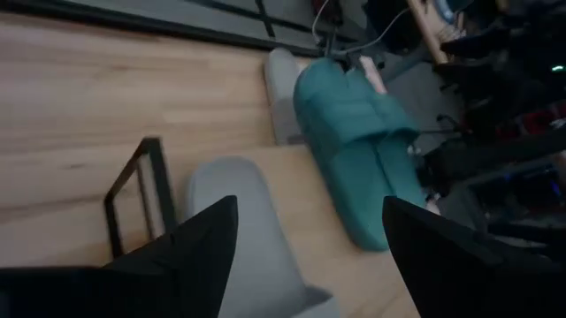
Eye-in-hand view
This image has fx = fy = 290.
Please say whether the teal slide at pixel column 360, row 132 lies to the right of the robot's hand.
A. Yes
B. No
A. Yes
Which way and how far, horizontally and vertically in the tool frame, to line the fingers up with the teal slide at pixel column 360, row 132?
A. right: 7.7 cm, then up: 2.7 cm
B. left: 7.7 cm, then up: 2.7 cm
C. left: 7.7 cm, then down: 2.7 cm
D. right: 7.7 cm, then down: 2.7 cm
D. right: 7.7 cm, then down: 2.7 cm
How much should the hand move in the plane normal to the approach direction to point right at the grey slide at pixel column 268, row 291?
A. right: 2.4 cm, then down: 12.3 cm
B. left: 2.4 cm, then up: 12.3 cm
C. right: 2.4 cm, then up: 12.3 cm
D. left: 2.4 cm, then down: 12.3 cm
D. left: 2.4 cm, then down: 12.3 cm
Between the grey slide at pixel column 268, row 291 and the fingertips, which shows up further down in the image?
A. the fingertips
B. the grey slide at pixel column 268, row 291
B. the grey slide at pixel column 268, row 291
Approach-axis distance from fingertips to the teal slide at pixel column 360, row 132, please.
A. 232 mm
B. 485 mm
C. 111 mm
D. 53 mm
A. 232 mm
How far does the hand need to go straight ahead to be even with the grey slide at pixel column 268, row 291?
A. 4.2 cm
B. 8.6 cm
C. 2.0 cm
B. 8.6 cm
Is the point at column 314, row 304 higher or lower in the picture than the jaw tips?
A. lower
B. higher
A. lower
